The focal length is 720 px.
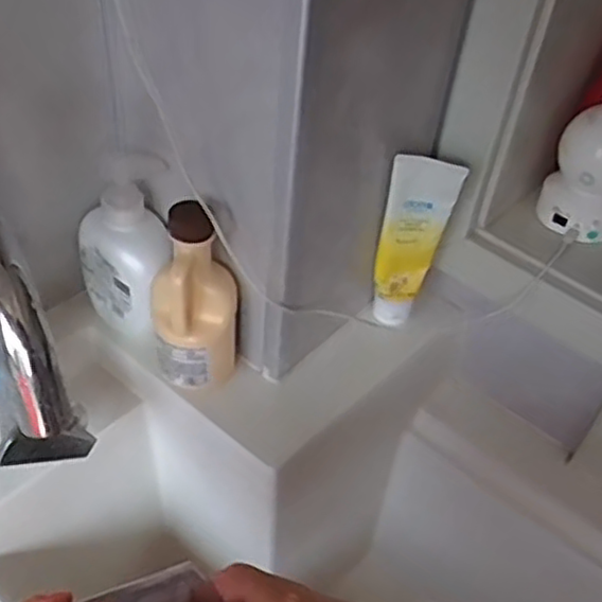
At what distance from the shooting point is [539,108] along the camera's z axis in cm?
68.5

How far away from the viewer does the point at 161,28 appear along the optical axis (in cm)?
52.8

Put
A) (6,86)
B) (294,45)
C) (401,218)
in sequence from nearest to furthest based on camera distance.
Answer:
(294,45)
(6,86)
(401,218)

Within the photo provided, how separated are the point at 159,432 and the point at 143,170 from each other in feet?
0.78

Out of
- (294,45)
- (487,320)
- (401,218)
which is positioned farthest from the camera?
(487,320)

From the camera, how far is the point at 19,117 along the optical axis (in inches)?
22.22

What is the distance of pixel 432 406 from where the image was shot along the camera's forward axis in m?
0.77

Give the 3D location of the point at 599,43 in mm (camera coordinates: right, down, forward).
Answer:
(268, -230, 672)

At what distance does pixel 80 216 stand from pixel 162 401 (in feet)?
0.58

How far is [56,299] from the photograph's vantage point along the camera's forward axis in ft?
2.34

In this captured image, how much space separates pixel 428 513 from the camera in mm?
783

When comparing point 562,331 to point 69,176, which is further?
point 562,331

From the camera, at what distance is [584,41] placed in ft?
2.18

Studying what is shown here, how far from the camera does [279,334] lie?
2.024 ft

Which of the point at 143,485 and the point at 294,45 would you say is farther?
the point at 143,485

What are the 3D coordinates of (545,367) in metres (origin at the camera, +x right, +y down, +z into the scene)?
(0.237, 0.065, 0.703)

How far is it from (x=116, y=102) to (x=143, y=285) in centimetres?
15.1

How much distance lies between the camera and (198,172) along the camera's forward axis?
1.903ft

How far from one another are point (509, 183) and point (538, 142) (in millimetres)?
50

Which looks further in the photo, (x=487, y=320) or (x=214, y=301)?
(x=487, y=320)

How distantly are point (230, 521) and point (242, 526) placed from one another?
1.4 cm

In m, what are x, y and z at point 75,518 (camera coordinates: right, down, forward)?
(-0.208, 0.201, 0.654)

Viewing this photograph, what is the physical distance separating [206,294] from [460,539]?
406 millimetres
